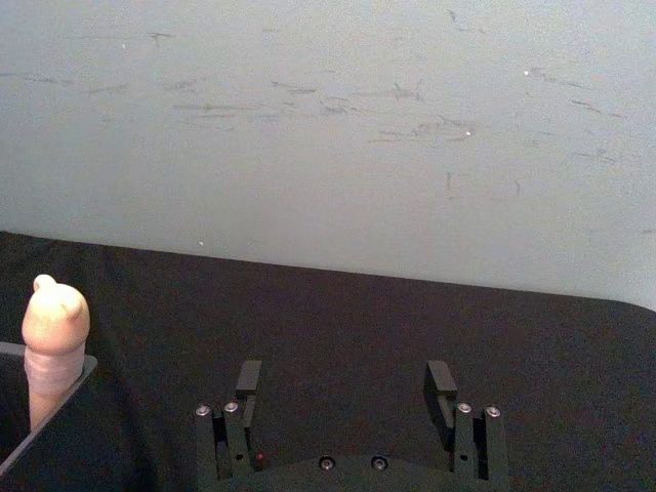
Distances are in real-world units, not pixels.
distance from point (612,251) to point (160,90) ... 45.4 cm
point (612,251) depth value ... 38.5 cm
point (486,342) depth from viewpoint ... 34.0 cm
